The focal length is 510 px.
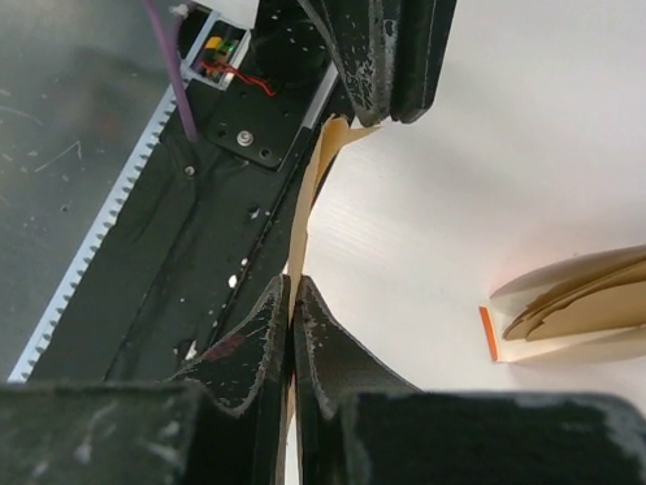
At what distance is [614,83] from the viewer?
467 mm

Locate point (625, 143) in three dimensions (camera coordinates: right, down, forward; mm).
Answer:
(271, -89, 458)

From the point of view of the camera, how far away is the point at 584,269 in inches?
13.97

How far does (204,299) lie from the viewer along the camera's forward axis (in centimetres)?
41.0

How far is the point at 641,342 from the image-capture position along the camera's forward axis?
36.9 cm

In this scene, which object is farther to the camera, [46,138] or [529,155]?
[529,155]

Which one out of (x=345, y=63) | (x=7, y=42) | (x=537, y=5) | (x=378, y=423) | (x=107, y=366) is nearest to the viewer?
(x=378, y=423)

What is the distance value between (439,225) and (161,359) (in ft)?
0.827

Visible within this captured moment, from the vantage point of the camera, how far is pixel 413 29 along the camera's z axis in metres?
0.116

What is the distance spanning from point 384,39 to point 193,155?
33.7cm

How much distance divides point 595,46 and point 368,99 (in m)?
0.451

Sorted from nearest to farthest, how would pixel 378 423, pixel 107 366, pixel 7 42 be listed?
pixel 378 423, pixel 107 366, pixel 7 42

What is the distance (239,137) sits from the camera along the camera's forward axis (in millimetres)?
425

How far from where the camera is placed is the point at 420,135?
447 millimetres

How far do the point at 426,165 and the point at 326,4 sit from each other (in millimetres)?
330

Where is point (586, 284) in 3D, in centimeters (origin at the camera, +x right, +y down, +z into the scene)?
(18.3, 2.9, 35.9)

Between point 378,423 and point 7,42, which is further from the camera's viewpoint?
point 7,42

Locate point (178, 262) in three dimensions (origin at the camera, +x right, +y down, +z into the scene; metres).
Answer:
(-0.118, 0.016, 0.412)

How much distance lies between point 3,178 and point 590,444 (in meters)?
0.478

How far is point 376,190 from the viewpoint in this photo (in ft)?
1.432

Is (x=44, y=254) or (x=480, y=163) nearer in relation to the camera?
(x=44, y=254)

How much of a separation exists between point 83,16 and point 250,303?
11.76 inches

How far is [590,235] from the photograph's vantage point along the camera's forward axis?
442 millimetres
